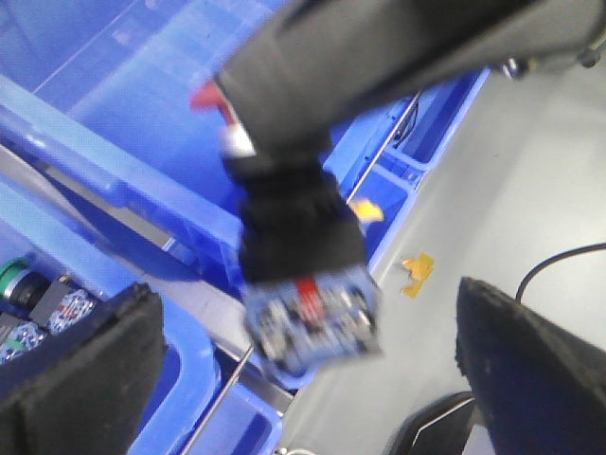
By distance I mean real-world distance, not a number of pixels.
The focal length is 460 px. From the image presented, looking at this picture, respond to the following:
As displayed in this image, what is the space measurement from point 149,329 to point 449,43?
87 millimetres

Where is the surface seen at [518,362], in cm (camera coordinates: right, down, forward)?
(3.7, 2.7, 8.1)

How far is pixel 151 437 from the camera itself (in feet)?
0.679

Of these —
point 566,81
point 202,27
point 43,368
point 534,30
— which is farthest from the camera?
point 566,81

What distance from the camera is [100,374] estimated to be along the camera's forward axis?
7.9 cm

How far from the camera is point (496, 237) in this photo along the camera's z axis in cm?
123.7

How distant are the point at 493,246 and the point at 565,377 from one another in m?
1.246

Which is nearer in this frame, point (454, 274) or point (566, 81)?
point (454, 274)

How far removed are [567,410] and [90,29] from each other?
517 mm

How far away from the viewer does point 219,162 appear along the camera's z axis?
445 millimetres

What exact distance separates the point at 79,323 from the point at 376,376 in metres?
1.074

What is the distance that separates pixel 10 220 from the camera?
0.788ft

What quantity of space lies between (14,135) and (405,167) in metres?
0.724

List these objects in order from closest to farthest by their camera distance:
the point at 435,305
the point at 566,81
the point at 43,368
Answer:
1. the point at 43,368
2. the point at 435,305
3. the point at 566,81

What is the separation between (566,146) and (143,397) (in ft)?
4.969

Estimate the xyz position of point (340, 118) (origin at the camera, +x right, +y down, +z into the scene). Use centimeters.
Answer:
(1.0, -2.3, 12.1)

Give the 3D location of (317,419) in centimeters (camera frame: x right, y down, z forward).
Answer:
(3.0, 46.9, 102.9)

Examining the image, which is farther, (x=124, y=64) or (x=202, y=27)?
(x=202, y=27)

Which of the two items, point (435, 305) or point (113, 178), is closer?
point (113, 178)

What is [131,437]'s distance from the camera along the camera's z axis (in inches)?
3.74

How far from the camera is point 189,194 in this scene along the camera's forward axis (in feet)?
0.834

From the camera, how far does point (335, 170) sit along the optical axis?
272mm

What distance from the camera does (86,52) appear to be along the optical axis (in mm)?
472
